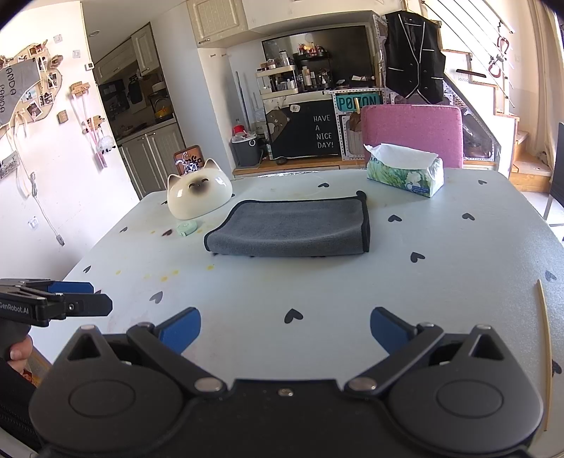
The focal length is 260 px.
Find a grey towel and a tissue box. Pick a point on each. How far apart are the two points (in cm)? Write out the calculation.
Grey towel: at (341, 218), depth: about 47.9 cm
Tissue box: at (414, 171), depth: about 49.3 cm
Offset across the image: about 19.8 cm
Depth offset = 49.3 - 47.9 = 1.4 cm
Distance = sqrt(offset across the image^2 + depth offset^2) = sqrt(19.8^2 + 1.4^2) = 19.8 cm
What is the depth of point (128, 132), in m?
2.49
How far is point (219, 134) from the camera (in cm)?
212.5
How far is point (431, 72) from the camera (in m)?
1.33
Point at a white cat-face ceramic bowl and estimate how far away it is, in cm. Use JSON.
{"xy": [196, 193], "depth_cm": 59.8}
